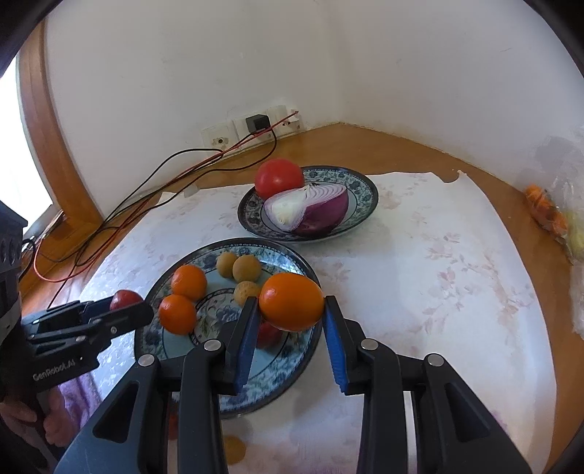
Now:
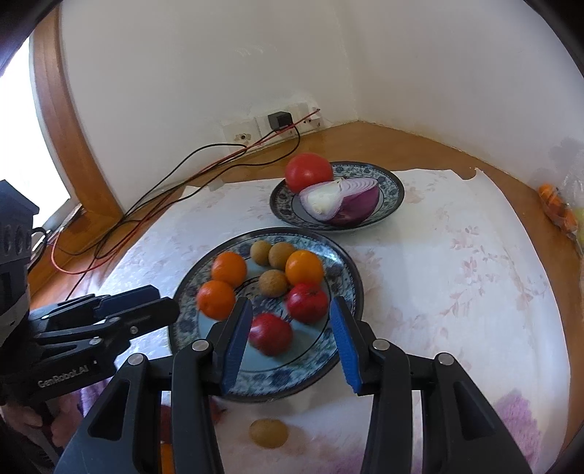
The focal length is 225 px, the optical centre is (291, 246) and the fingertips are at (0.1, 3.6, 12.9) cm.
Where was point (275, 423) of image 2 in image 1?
[232, 441]
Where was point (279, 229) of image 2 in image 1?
[242, 240]
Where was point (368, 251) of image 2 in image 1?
[336, 262]
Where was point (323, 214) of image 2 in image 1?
[287, 224]
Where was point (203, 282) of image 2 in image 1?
[168, 294]
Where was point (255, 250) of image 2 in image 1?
[221, 261]
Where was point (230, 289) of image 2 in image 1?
[189, 303]
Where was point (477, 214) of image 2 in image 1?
[458, 219]
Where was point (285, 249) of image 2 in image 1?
[249, 262]
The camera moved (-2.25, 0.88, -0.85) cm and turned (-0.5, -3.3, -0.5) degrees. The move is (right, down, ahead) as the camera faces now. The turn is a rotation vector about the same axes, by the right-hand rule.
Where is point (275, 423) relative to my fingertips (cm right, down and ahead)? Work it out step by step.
Same point in image 1: (232, 441)
Lens distortion: too large to triangulate
Depth by eye ≈ 10.4 cm
Right of the camera ≈ -0.9 cm
Down from the camera ≈ 10.8 cm
Offset = (right, down, depth) − fingertips = (-0.9, 10.8, 10.4) − (0.1, 3.6, 12.9) = (-1.0, 7.2, -2.5) cm
Between the fingers? no
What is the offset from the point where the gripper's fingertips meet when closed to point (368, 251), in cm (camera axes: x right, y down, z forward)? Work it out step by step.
Same point in image 1: (336, 262)
Lens distortion: too large to triangulate
Depth by eye ≈ 21.3 cm
Right of the camera ≈ 7.6 cm
Down from the camera ≈ 0.5 cm
Offset = (right, down, depth) − fingertips = (7.6, 0.5, 21.3) − (0.1, 3.6, 12.9) = (7.5, -3.1, 8.4) cm
Between the fingers? no
